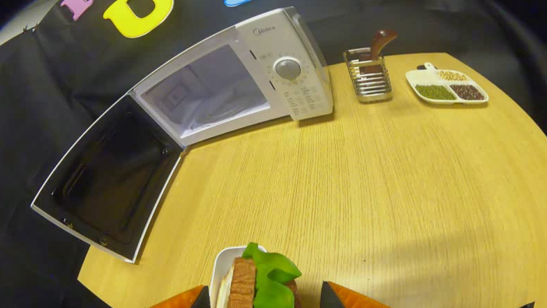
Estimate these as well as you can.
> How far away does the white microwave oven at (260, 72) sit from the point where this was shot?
38.5 cm
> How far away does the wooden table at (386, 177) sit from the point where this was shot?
26.9 cm
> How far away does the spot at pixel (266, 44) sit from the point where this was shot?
31.6 cm
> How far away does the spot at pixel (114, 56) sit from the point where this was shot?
66.7 cm
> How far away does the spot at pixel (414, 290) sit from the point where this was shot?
14.9 cm
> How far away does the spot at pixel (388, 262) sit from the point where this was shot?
18.7 cm
